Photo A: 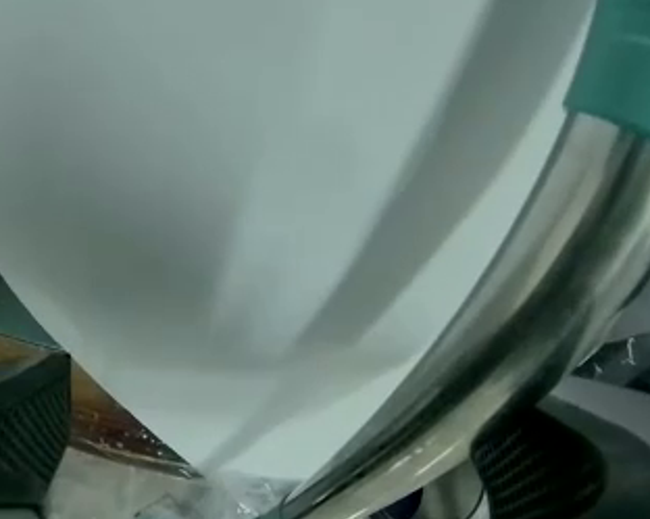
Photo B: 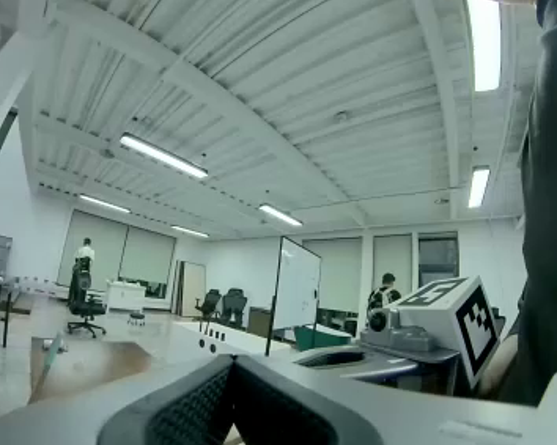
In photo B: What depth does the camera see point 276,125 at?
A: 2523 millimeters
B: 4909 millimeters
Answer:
A
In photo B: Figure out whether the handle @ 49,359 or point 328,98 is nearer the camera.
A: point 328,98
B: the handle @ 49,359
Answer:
B
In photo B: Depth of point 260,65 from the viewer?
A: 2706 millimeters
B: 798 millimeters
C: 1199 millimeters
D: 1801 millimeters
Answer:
D
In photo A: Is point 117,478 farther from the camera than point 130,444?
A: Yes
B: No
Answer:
A
